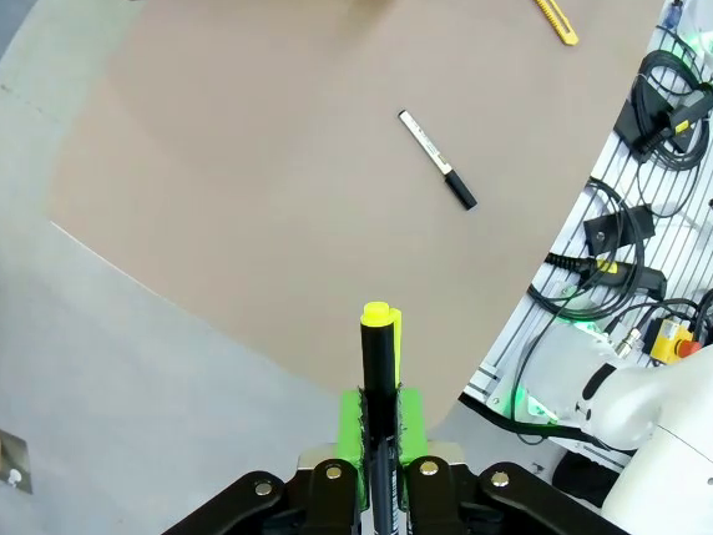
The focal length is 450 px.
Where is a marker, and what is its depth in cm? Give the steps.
Pixel: (455, 182)
Endpoints: (402, 111), (472, 206)
Size in the image = sqrt((472 - 402)^2 + (206 - 111)^2) = 118 px
Real size ≈ 13.6 cm
Depth = focal length * real size / size in the image = 450 * 13.6 / 118 = 51.9 cm
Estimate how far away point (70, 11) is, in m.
1.19
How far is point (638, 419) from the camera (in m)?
0.45
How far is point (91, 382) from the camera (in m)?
1.39
